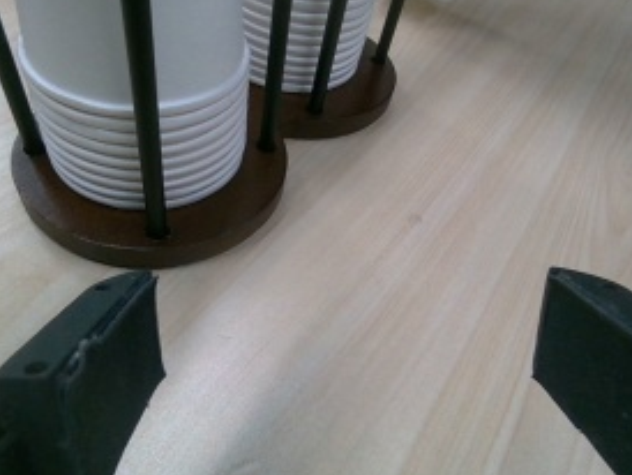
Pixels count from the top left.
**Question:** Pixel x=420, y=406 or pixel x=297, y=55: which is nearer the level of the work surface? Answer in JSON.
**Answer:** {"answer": "pixel x=420, y=406"}

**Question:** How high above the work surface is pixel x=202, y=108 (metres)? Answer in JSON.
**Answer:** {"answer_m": 0.051}

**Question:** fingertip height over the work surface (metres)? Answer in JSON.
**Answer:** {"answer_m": 0.059}

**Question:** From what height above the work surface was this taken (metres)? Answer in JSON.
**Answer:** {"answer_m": 0.151}

